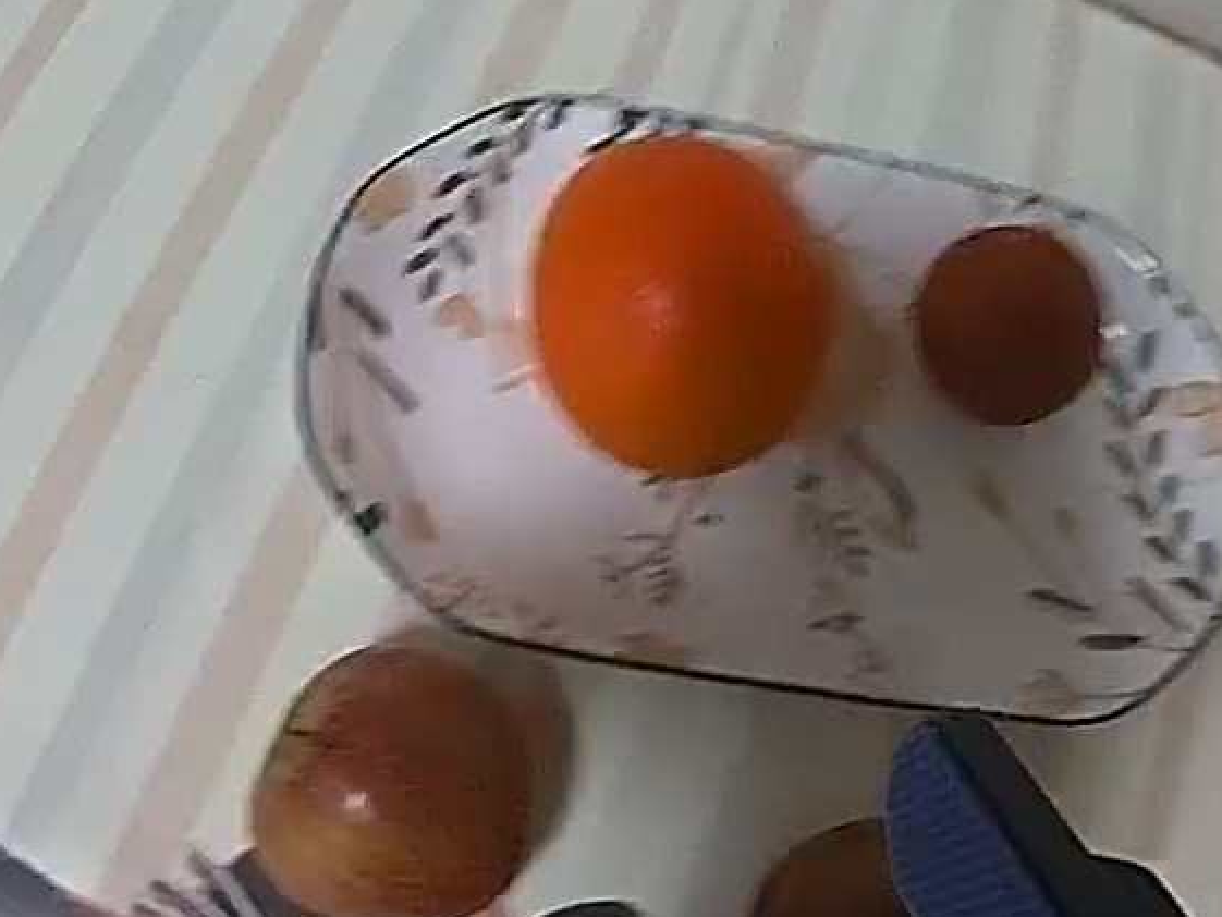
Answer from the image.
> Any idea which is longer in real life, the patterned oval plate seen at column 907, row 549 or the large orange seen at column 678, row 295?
the patterned oval plate
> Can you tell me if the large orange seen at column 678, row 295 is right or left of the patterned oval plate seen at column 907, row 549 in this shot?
left
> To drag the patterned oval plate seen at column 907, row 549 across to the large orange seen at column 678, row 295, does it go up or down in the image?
up
